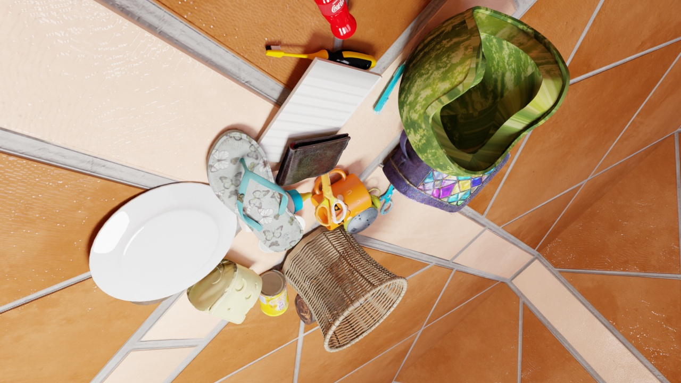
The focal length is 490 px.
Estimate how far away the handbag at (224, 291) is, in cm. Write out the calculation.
Edge pixels: (190, 286), (248, 311)
True size ~ 12.6 cm
Apparent size = sqrt((248 - 190)**2 + (311 - 286)**2) = 63 px
Depth = focal length * true size / apparent size = 490 * 12.6 / 63 = 98.0 cm
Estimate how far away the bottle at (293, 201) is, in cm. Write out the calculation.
Edge pixels: (240, 222), (304, 220)
True size ~ 11.7 cm
Apparent size = sqrt((304 - 240)**2 + (222 - 220)**2) = 64 px
Depth = focal length * true size / apparent size = 490 * 11.7 / 64 = 89.6 cm
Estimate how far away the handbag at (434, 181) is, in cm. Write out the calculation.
Edge pixels: (383, 169), (509, 154)
True size ~ 26.2 cm
Apparent size = sqrt((509 - 383)**2 + (169 - 154)**2) = 127 px
Depth = focal length * true size / apparent size = 490 * 26.2 / 127 = 101.1 cm
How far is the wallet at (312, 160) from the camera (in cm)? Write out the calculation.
Edge pixels: (276, 183), (347, 133)
True size ~ 14.9 cm
Apparent size = sqrt((347 - 276)**2 + (183 - 133)**2) = 87 px
Depth = focal length * true size / apparent size = 490 * 14.9 / 87 = 83.9 cm
